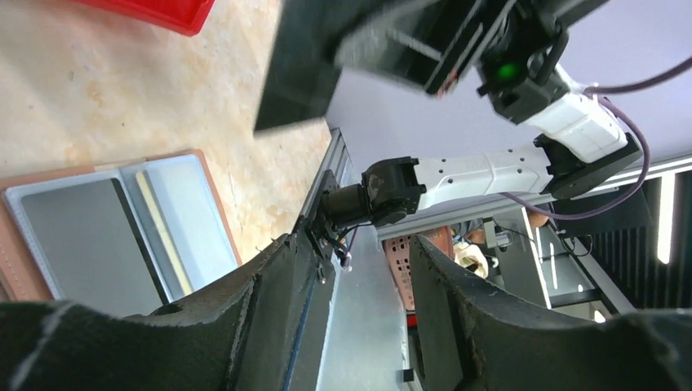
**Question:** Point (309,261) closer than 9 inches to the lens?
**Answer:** nope

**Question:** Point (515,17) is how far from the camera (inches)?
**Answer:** around 10.9 inches

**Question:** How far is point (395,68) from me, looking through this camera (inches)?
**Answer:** around 8.1 inches

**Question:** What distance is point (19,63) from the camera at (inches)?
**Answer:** around 6.7 inches

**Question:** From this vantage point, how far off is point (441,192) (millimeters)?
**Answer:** around 497 millimeters

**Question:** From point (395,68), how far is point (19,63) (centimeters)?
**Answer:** around 19.2 centimeters

